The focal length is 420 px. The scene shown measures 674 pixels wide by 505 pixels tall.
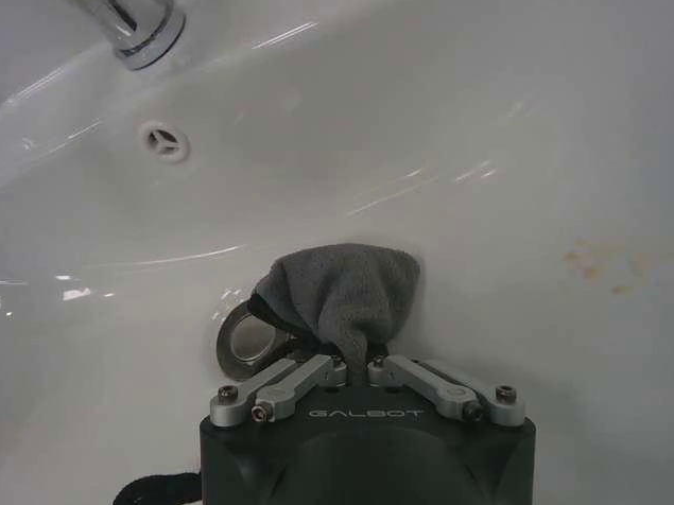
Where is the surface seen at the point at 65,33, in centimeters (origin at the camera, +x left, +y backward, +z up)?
(19.5, -29.3, 15.8)

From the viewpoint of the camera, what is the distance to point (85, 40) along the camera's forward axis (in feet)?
0.97

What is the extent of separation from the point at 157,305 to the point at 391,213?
0.20 metres

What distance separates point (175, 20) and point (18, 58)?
15.5 centimetres

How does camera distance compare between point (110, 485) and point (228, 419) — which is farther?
point (110, 485)

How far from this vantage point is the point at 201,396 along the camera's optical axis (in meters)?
0.28

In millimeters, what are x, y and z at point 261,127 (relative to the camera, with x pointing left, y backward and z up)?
(44, -239, 72)

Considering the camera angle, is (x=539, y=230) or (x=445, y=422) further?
(x=539, y=230)

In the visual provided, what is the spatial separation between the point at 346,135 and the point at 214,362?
0.18 meters

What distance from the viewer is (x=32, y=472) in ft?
1.02

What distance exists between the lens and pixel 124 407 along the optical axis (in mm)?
302

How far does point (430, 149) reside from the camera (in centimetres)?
22.7

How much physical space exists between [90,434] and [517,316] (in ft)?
1.02

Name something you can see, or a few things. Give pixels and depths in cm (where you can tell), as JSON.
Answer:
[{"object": "towel", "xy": [342, 294]}, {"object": "tap", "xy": [135, 30], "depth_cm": 24.4}, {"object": "drain", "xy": [243, 340], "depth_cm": 27.9}]

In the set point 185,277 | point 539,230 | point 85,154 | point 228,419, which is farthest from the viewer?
point 185,277

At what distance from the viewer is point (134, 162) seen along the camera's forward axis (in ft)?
0.87

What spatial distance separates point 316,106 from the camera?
225 mm

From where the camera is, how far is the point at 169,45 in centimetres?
24.9
